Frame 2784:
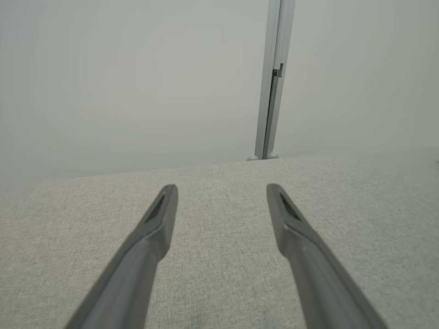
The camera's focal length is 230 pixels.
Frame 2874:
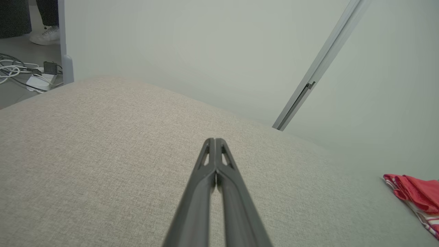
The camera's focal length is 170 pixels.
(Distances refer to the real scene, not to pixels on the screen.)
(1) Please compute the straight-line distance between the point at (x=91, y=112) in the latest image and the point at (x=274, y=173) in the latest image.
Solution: ~33.6cm
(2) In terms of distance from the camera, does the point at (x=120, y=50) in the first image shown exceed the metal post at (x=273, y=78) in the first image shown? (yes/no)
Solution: No
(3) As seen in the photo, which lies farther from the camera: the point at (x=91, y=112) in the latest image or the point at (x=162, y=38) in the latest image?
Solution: Probably the point at (x=162, y=38) in the latest image.
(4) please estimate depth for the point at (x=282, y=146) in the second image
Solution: The camera is 40.0cm from the point at (x=282, y=146) in the second image.
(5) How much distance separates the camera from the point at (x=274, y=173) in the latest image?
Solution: The camera is 29.9cm from the point at (x=274, y=173) in the latest image.
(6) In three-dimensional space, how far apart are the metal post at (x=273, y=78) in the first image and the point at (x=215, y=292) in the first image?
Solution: I'd say 55.1cm.
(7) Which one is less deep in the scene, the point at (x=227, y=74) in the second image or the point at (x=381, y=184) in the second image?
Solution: The point at (x=381, y=184) in the second image is closer.
